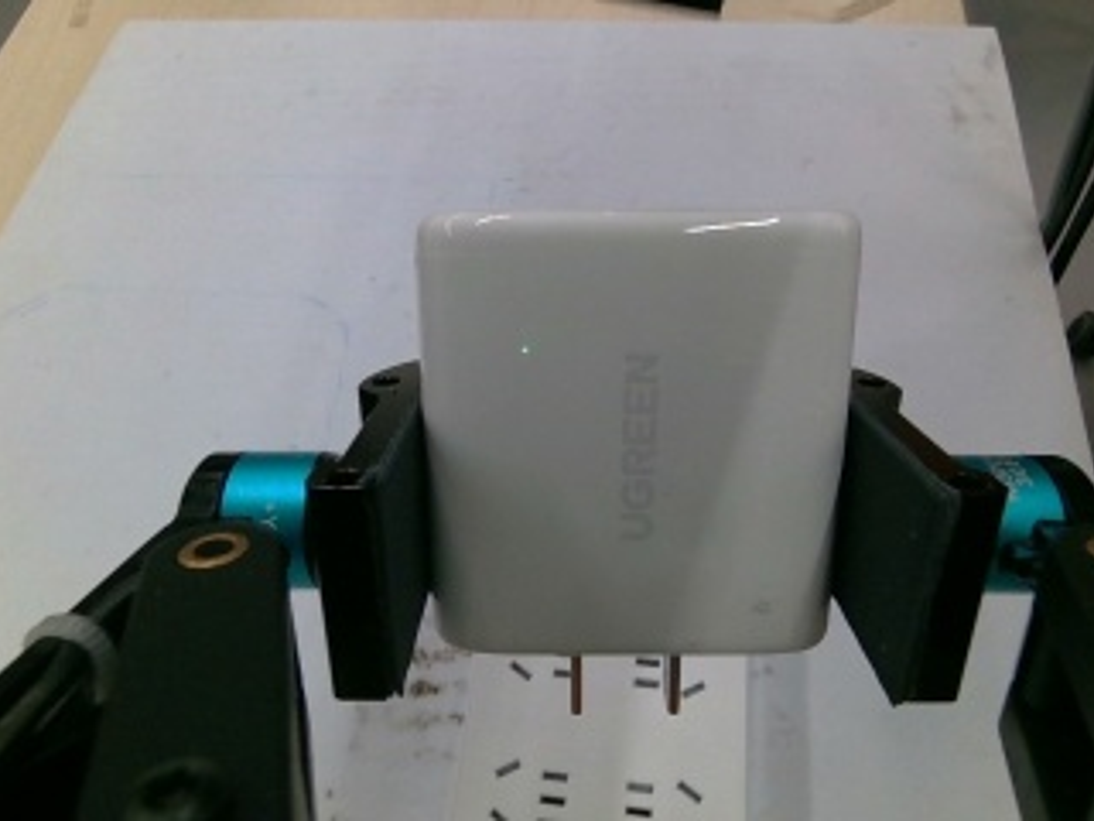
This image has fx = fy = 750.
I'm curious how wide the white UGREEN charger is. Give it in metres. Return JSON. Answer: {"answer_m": 0.049}
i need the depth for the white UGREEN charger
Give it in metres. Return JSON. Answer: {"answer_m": 0.085}
